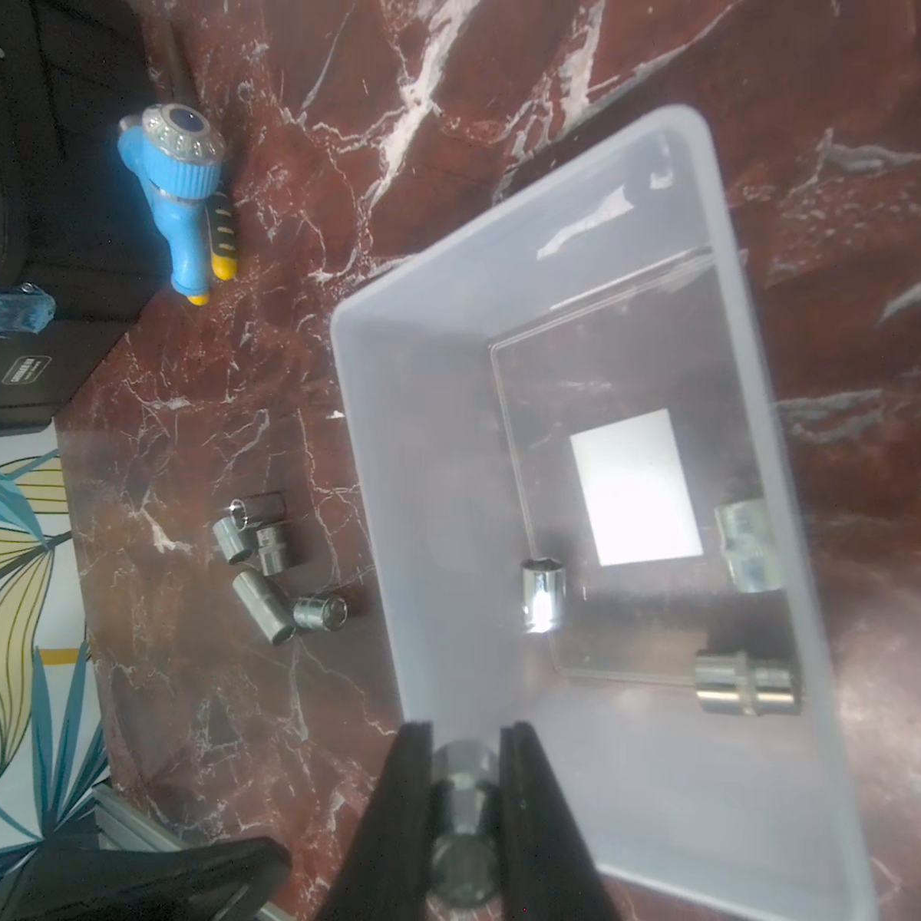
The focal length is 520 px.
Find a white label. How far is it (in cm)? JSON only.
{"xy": [634, 486], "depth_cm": 17.8}
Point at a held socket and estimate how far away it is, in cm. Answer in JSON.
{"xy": [461, 797], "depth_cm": 7.5}
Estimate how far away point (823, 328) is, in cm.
14.3
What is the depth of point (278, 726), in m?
0.340
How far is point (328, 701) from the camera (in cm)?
30.3
